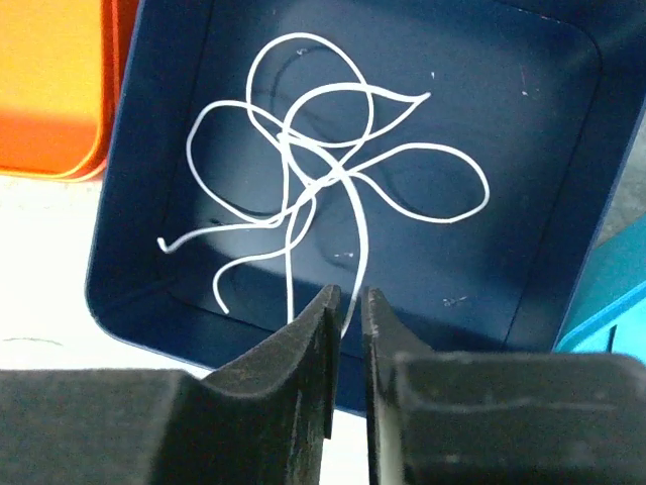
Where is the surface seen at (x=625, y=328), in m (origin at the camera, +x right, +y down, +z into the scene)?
(0.151, 0.043, 0.203)

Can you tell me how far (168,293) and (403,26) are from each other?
174 millimetres

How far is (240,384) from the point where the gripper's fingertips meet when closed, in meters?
0.081

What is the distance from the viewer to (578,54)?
183mm

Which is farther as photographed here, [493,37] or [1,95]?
[1,95]

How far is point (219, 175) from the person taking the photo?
223 millimetres

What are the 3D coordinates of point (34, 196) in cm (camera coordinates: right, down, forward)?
(-15.0, -2.4, 24.5)

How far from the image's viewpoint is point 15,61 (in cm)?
23.1

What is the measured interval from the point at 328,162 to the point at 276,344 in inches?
5.23

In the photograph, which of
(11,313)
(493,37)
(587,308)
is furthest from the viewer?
(11,313)

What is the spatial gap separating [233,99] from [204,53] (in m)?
0.024

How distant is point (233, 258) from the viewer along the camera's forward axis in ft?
0.753

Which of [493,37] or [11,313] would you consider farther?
[11,313]

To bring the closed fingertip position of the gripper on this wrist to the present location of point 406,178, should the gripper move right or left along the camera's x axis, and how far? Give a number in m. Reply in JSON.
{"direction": "right", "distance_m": 0.030}

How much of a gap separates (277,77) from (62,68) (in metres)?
0.108

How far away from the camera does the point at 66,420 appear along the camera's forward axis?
0.034 metres

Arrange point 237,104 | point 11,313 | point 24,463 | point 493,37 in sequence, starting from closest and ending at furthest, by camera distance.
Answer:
point 24,463, point 493,37, point 237,104, point 11,313

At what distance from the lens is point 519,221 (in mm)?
204

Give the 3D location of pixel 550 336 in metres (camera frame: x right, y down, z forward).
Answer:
(0.089, 0.037, 0.163)

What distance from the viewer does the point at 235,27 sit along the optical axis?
0.684ft

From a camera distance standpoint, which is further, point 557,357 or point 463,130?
point 463,130

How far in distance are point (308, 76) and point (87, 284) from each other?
131 millimetres

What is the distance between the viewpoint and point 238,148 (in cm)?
22.0

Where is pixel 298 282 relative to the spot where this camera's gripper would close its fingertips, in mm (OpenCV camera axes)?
(-22, 2, 77)

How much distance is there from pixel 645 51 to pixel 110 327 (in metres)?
0.230

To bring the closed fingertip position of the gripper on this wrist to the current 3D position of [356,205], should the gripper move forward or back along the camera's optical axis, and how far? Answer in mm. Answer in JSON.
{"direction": "forward", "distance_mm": 67}

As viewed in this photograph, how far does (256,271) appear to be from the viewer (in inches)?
9.00
